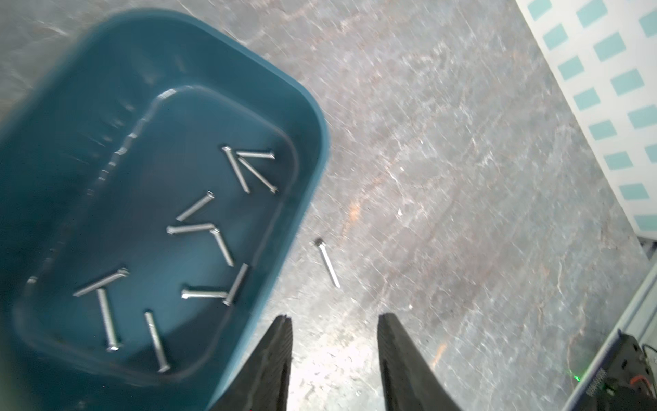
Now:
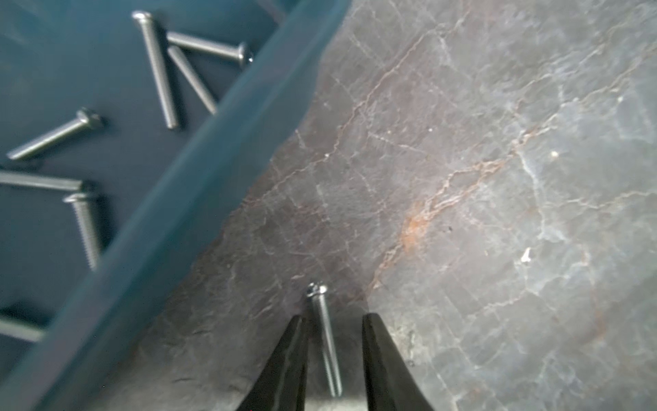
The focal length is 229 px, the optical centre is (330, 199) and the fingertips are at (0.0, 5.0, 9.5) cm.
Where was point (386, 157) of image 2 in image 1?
[336, 185]
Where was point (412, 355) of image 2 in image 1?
[365, 264]
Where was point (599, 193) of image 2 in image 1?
[421, 181]
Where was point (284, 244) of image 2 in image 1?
[302, 231]
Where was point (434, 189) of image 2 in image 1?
[358, 193]
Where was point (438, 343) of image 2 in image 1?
[373, 256]
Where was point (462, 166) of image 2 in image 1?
[367, 182]
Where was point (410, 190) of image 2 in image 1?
[349, 196]
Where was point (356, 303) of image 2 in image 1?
[337, 248]
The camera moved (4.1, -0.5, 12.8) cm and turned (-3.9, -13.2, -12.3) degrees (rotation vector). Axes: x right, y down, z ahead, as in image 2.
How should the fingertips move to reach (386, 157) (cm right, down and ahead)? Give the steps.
Same point in image 1: (336, 185)
Lens distortion: small
Corrected for the turn = (336, 185) rotated by (3.9, 13.2, 12.3) degrees = (395, 176)
Shift in y = 176 − 157 = 19 px
Pixels from centre = 176 − 199 = -23 px
Depth = (focal length × move down − pixels from centre × move ahead) / shift = (229 × (-0.5) − (-23) × 12.8) / 19 = (-114.5 − (-294.4)) / 19 = 179.9 / 19 = 9.5 cm
Right of the camera = (x − centre x) × depth / focal length = (386 − 330) × 9.5 / 229 = 2.3 cm
Down from the camera = (y − centre y) × depth / focal length = (157 − 199) × 9.5 / 229 = -1.7 cm
Offset = (right, down, depth) − fingertips = (2.3, -1.7, 9.5) − (0.0, 5.0, 9.5) = (2.3, -6.7, 0.0) cm
Between the fingers? no
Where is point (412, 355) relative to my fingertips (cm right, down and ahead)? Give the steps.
Same point in image 1: (365, 264)
Lens distortion: small
Corrected for the turn = (365, 264) rotated by (3.9, 13.2, 12.3) degrees = (406, 263)
Shift in y = 263 − 355 = -92 px
Pixels from centre = 263 − 199 = 64 px
Depth = (focal length × move down − pixels from centre × move ahead) / shift = (229 × (-0.5) − 64 × 12.8) / (-92) = (-114.5 − 819.2) / (-92) = -933.7 / (-92) = 10.1 cm
Right of the camera ≈ 3.6 cm
Down from the camera ≈ 6.5 cm
Offset = (right, down, depth) − fingertips = (3.6, 6.5, 10.1) − (0.0, 5.0, 9.5) = (3.6, 1.5, 0.6) cm
Between the fingers? maybe
